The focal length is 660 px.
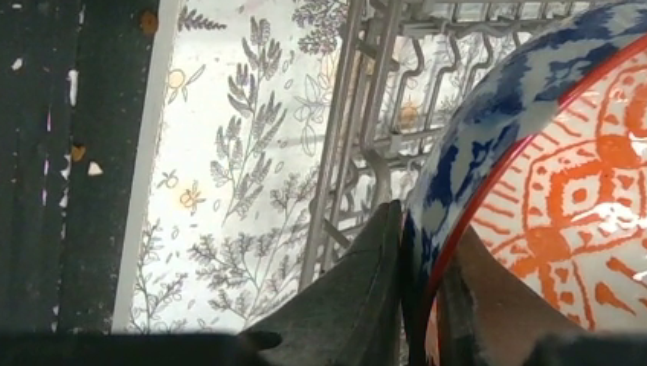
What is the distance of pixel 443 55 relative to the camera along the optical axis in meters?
0.38

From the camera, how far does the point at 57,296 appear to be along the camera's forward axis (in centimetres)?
31.5

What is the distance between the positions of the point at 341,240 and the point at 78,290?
0.15m

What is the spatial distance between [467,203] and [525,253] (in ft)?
0.25

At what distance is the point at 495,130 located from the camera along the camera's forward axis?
0.341 feet

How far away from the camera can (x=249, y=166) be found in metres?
0.34

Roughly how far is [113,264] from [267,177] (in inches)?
3.26

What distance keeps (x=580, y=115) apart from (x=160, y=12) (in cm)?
18.3

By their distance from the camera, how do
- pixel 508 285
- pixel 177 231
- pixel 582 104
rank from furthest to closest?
1. pixel 177 231
2. pixel 582 104
3. pixel 508 285

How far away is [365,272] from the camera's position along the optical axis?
0.10 metres

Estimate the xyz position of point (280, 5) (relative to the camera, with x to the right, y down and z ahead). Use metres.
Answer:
(-0.019, -0.081, 0.299)

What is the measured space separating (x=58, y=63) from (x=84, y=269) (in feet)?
0.34

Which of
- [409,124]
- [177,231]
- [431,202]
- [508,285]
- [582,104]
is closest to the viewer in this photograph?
[508,285]

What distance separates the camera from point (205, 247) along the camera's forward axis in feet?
1.16

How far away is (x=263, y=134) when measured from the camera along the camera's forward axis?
33.4 centimetres

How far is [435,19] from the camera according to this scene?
0.35m

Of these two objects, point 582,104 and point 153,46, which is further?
point 153,46

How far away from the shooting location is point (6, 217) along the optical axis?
281 millimetres

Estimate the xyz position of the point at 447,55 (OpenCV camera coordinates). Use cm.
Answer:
(7.4, -7.5, 37.9)

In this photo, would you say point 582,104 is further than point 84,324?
No

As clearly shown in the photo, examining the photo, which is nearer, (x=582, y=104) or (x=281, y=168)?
(x=582, y=104)

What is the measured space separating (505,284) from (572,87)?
3.3 centimetres

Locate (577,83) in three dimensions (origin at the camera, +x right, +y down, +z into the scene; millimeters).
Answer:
(40, -16, 99)
